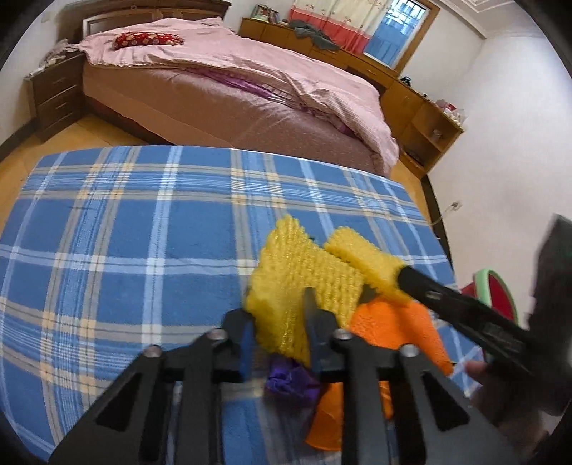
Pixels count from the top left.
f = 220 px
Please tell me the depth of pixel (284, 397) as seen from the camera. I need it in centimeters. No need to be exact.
Approx. 11 cm.
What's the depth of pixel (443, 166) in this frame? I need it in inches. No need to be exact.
Approx. 67 in.
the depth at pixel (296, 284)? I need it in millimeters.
Approx. 124 mm.
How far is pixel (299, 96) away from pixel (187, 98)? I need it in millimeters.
Approx. 431 mm.
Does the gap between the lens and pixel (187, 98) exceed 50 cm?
Yes.
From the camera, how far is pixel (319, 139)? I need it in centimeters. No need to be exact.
Approx. 65 cm.
